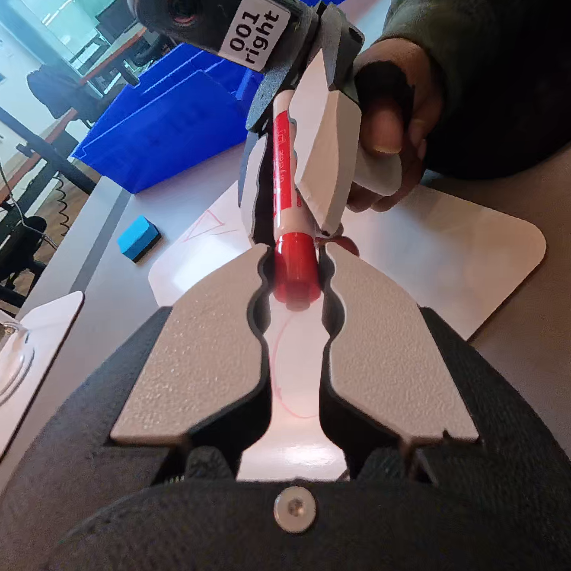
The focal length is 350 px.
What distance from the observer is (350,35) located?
0.477 ft

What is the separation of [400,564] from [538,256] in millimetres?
187

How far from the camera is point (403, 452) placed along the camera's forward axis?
63mm

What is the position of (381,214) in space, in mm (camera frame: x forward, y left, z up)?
(258, -73, 55)

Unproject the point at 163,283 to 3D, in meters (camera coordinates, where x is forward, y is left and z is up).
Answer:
(0.381, 0.130, 0.004)

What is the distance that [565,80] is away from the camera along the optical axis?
0.205m

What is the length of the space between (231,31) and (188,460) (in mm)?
219

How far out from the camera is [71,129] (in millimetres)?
5021

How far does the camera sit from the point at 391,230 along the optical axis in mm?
244

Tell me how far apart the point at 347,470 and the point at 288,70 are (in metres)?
0.206

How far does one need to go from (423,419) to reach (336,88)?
123 millimetres

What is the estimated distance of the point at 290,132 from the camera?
0.161 m

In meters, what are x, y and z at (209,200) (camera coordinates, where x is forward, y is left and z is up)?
(0.431, 0.092, 0.107)

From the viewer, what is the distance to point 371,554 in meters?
0.047

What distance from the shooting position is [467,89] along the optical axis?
25.0 centimetres

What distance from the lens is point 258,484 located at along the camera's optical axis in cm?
5.4
